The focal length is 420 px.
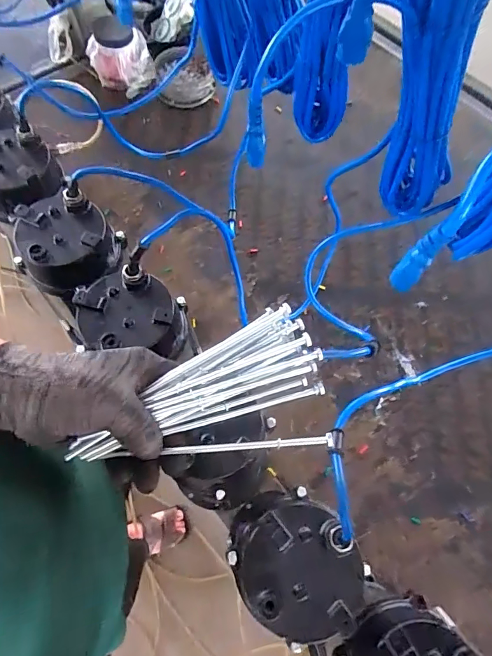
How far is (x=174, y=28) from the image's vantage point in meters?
0.994

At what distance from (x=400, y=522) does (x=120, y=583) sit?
413mm

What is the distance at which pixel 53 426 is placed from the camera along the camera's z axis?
292mm

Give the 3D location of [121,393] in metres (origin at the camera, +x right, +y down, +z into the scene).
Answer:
(-0.088, 0.046, 0.296)

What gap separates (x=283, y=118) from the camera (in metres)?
0.979

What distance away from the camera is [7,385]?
28.9 centimetres

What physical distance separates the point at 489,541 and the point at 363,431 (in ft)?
0.766

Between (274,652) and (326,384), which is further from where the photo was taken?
(274,652)

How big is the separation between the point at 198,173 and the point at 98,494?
69.1 centimetres

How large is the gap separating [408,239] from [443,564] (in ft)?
1.826

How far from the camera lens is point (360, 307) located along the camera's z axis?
2.517 ft

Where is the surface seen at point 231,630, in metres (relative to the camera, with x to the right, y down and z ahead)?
(-0.042, 0.866, 1.215)

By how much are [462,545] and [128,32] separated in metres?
1.148

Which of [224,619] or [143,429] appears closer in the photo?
[143,429]

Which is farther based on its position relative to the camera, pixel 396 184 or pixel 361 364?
pixel 361 364

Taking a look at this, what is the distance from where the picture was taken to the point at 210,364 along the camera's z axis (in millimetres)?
337

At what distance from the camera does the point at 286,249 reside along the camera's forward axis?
0.825 metres

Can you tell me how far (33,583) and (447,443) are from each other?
61.3cm

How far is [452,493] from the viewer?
2.122ft

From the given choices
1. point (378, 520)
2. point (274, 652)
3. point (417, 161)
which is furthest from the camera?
point (274, 652)

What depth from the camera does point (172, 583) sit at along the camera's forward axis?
125.9cm

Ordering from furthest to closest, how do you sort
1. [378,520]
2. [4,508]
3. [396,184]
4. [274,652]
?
[274,652] > [378,520] > [396,184] > [4,508]

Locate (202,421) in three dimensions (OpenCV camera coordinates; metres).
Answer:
(-0.036, 0.076, 0.341)
